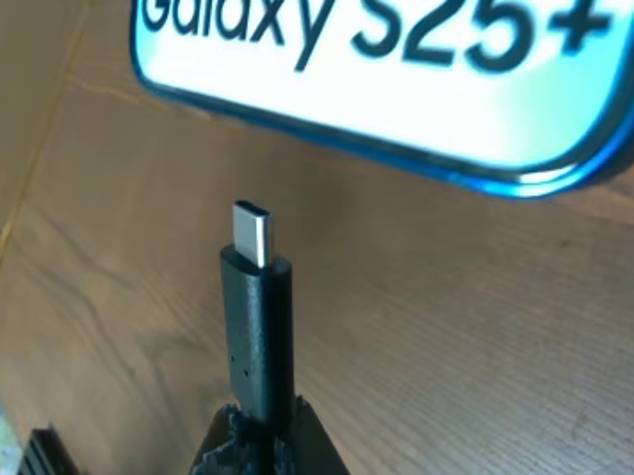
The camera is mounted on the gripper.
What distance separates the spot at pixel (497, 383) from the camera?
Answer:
about 0.302 metres
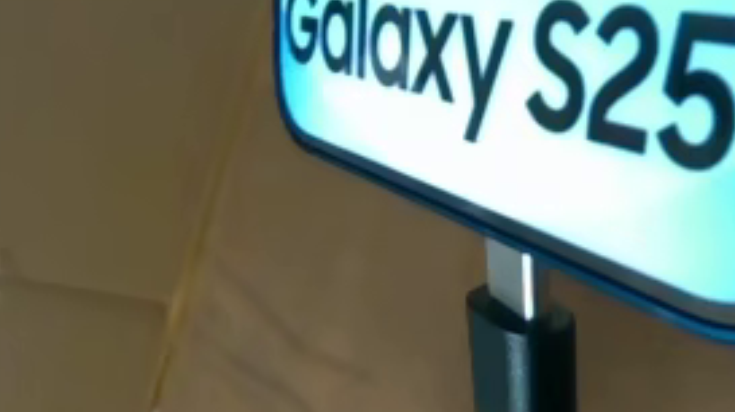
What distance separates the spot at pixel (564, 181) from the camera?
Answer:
about 0.061 metres
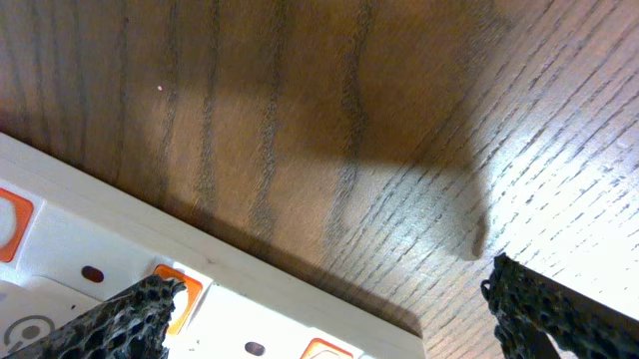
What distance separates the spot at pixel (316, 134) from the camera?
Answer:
about 0.091 metres
